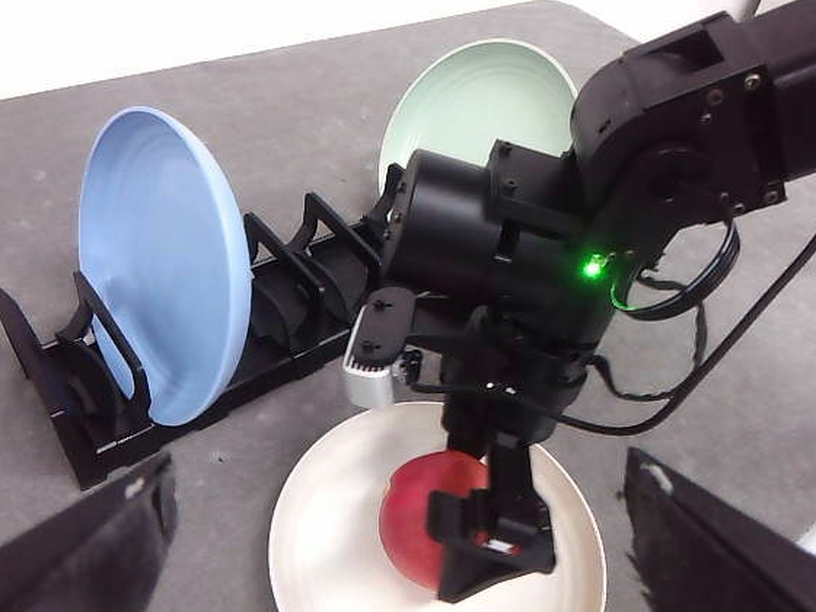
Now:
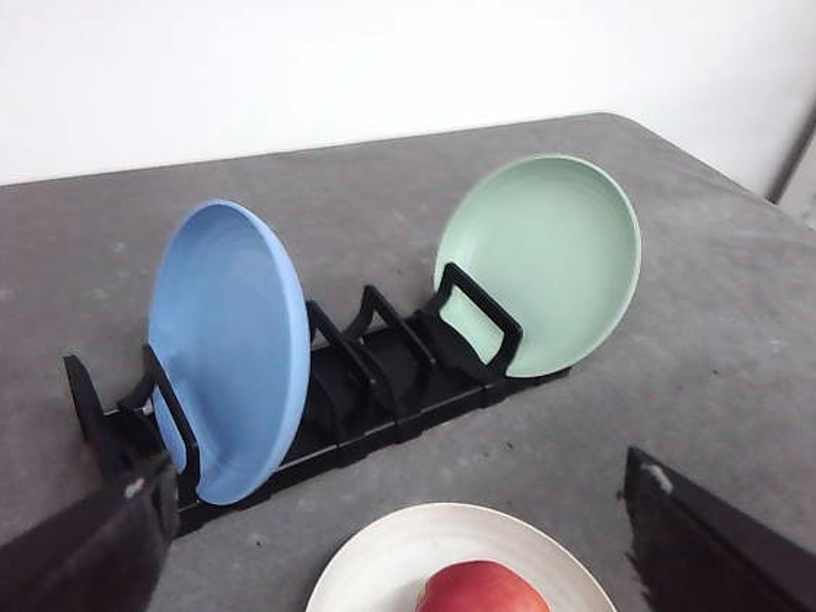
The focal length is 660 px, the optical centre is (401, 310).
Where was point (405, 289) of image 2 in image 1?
[350, 197]
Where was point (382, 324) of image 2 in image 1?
[328, 233]
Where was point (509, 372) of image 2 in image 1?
hidden
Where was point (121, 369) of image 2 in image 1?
[56, 301]
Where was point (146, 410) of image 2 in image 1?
[87, 340]
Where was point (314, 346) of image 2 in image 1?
[257, 260]
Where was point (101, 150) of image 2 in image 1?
[7, 72]
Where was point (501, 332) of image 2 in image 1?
hidden
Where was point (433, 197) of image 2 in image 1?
[373, 99]
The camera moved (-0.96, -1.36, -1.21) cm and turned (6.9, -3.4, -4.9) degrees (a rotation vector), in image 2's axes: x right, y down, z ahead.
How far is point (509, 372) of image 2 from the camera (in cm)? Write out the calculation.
Match in image 1: hidden, so can't triangulate
Depth ≈ 57.3 cm
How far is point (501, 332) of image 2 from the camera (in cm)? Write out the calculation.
Match in image 1: hidden, so can't triangulate
Depth ≈ 59.2 cm
